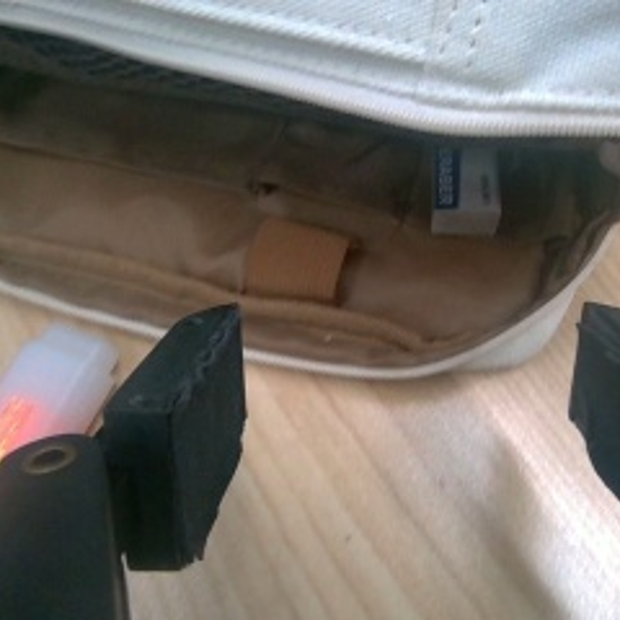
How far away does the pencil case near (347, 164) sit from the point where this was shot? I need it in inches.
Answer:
It's about 6.8 in away.
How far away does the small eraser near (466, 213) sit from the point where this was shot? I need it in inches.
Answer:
It's about 6.0 in away.
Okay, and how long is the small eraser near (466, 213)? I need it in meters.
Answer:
Best guess, 0.025 m.
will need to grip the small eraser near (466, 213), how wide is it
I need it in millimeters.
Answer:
Somewhere near 17 mm.
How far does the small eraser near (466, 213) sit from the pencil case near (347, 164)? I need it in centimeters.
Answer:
Approximately 4.2 cm.
